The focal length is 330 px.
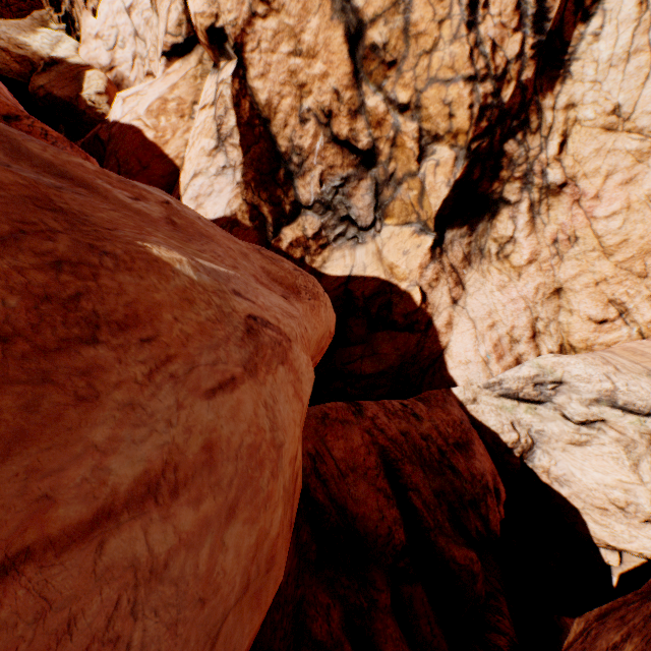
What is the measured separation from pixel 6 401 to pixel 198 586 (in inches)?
54.1

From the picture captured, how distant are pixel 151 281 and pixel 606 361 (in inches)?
562

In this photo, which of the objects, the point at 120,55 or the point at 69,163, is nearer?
the point at 69,163

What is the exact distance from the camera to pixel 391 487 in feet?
28.0

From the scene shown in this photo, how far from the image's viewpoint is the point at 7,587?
124 cm

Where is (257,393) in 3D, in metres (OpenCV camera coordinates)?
(-0.58, 0.58, 2.78)

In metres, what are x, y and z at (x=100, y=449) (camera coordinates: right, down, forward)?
(-1.14, 0.62, 1.65)

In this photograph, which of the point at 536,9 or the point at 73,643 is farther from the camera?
the point at 536,9

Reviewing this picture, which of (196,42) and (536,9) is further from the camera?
(196,42)

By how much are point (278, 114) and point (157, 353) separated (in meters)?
17.1

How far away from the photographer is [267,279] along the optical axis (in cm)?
645

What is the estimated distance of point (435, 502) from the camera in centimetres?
877

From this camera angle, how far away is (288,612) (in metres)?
6.74

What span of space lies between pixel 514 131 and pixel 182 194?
15.0 m

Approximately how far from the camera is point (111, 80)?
99.5 feet

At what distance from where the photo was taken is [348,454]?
895 centimetres

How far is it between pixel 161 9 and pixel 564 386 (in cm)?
2805

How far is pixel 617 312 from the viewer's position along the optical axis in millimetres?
13586

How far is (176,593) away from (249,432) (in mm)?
979

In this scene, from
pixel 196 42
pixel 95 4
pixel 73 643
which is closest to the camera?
pixel 73 643

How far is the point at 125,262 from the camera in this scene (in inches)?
95.4

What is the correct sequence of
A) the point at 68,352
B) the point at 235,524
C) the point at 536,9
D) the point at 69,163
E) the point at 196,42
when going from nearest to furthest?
1. the point at 68,352
2. the point at 235,524
3. the point at 69,163
4. the point at 536,9
5. the point at 196,42

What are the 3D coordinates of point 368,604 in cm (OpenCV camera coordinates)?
(95, 612, 714)
